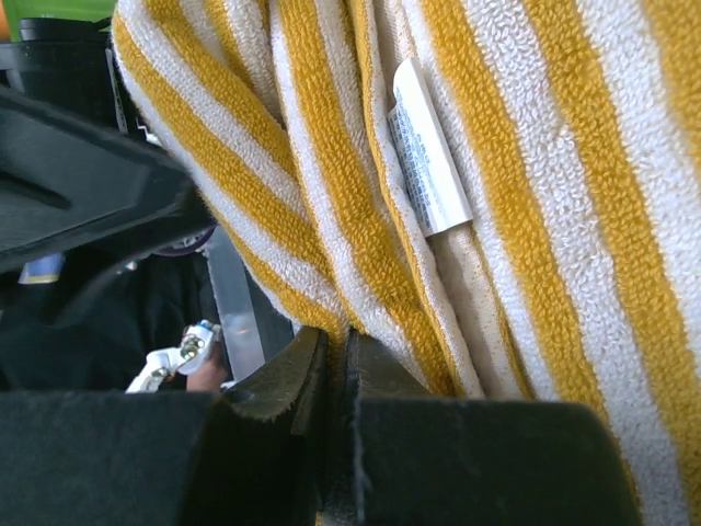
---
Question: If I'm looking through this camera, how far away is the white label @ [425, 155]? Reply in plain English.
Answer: About 0.104 meters from the camera.

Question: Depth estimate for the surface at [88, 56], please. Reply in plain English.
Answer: 0.279 meters or so.

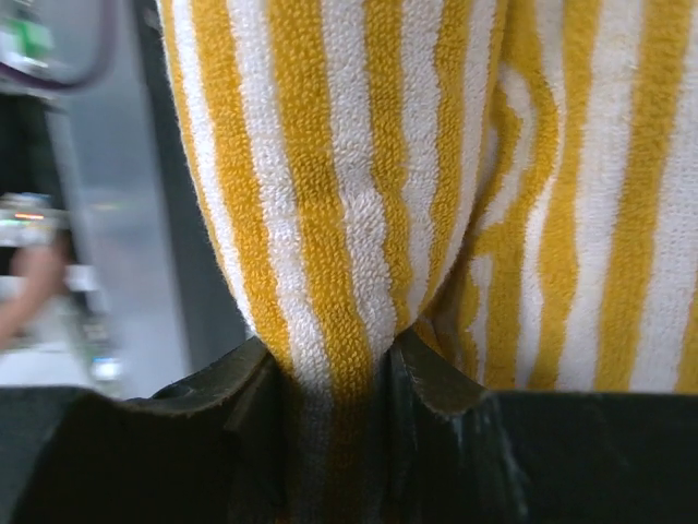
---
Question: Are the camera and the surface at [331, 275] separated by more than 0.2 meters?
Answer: No.

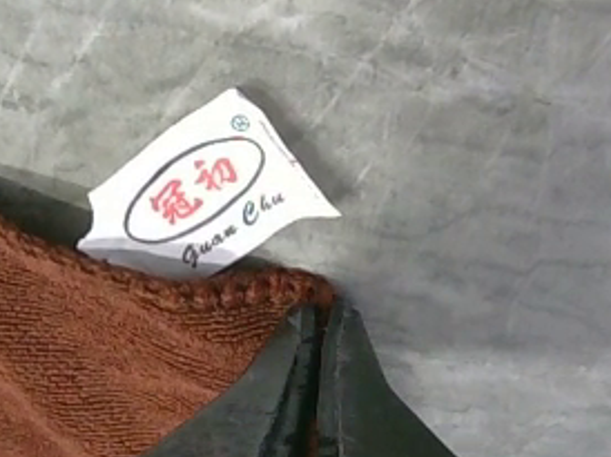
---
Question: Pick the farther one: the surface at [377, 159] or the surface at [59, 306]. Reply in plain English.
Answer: The surface at [59, 306], by depth.

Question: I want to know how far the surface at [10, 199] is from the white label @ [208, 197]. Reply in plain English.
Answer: ~0.033 meters

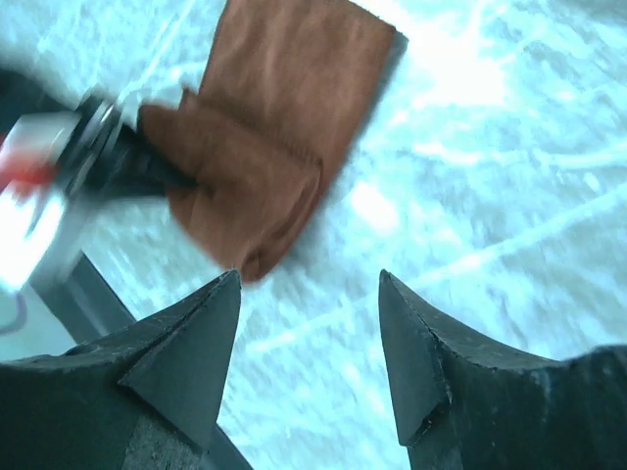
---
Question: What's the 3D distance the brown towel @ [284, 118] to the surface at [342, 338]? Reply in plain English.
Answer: Just about 0.177 meters.

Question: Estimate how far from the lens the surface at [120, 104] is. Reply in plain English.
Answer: The surface at [120, 104] sits about 0.390 meters away.

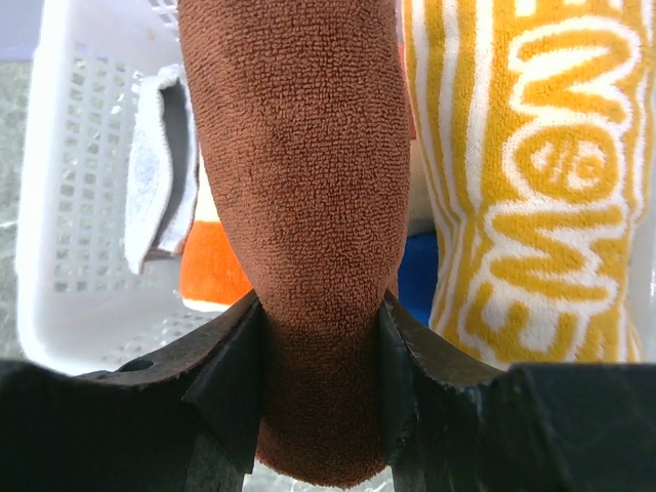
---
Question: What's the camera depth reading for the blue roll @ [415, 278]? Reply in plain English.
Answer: The blue roll @ [415, 278] sits about 0.237 meters away.

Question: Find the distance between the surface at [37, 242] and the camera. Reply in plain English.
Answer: It's about 0.244 meters away.

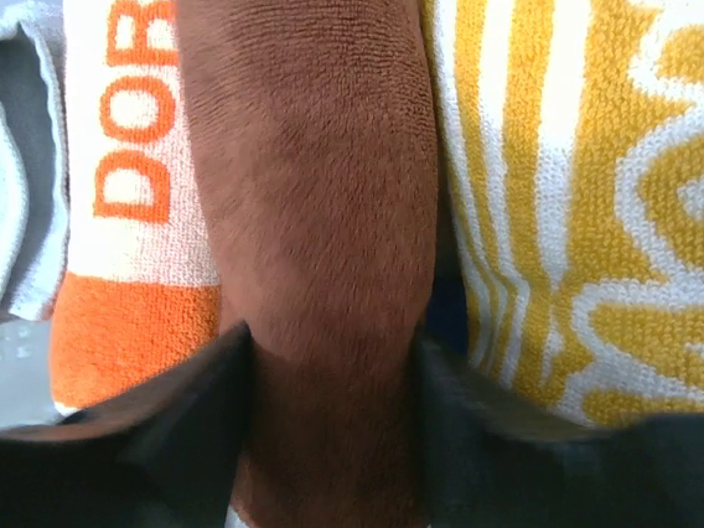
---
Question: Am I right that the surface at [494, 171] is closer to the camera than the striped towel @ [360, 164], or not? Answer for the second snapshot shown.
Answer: No.

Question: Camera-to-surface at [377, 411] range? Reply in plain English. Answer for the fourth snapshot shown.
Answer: Estimated at 0.303 meters.

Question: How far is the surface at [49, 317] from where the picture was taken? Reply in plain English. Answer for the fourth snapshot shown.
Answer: It's roughly 0.533 meters from the lens.

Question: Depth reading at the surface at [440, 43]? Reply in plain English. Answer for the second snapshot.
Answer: Depth: 0.084 meters.

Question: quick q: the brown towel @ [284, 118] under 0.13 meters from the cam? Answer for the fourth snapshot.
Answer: No.

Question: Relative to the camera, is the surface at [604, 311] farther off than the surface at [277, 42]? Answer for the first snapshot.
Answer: No.

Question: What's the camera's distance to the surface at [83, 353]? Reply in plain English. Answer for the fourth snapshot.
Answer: Somewhere near 0.072 meters.

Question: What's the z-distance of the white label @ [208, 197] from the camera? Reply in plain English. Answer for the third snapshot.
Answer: I'd estimate 0.135 meters.

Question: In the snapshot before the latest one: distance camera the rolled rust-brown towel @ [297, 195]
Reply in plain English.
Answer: I'd estimate 0.105 meters.

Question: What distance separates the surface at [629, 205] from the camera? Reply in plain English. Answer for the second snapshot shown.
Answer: Its depth is about 0.093 meters.

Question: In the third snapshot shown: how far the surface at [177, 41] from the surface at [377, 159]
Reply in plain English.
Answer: 0.033 meters

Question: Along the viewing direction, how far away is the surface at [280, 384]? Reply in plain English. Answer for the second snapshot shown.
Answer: I'd estimate 0.079 meters.

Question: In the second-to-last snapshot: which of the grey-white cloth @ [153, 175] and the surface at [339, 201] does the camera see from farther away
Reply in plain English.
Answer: The grey-white cloth @ [153, 175], by depth.

